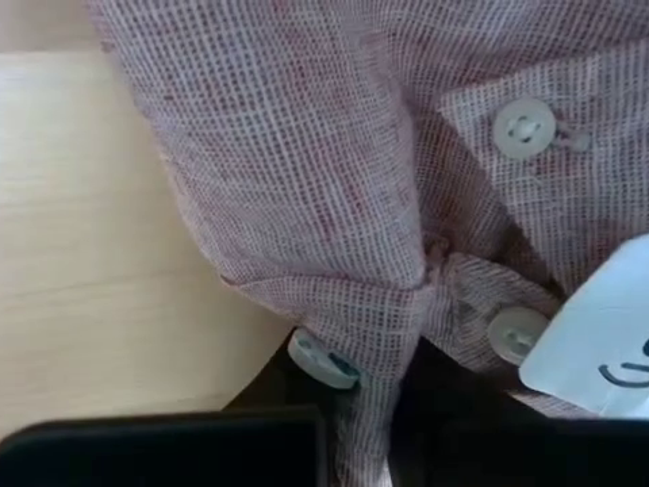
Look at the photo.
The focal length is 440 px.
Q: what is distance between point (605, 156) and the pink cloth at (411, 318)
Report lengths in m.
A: roughly 0.047 m
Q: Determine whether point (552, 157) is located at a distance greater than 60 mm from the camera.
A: yes
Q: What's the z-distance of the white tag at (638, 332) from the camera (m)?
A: roughly 0.085 m
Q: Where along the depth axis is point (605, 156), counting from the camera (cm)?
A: roughly 8.3 cm
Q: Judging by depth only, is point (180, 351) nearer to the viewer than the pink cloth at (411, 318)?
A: no
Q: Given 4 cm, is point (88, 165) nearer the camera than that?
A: no
